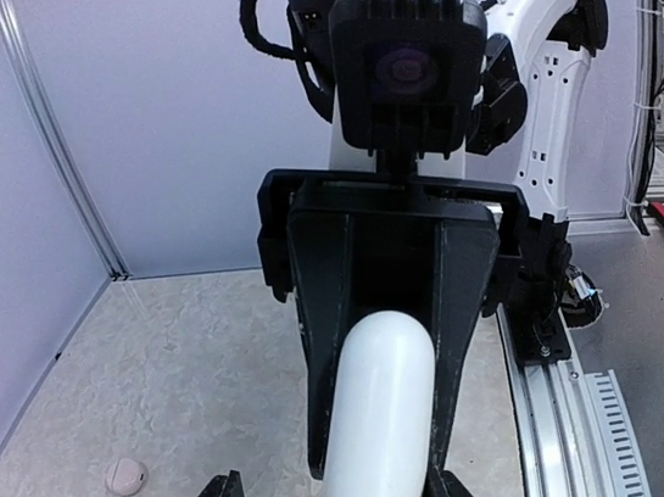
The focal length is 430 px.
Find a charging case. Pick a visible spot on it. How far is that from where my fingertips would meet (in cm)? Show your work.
Where the fingertips would meet: at (331, 492), depth ≈ 9.4 cm
Charging case: at (377, 448), depth ≈ 8.6 cm
Forward = object depth - fingertip depth = 8.6 - 9.4 = -0.8 cm
Right of the fingertips ≈ 0.9 cm
Down from the fingertips ≈ -1.5 cm
Distance = sqrt(forward^2 + right^2 + down^2) = sqrt((-0.8)^2 + 0.9^2 + (-1.5)^2) = 1.9 cm
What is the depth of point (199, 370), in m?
0.56
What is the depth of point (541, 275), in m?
0.45
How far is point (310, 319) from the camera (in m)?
0.12
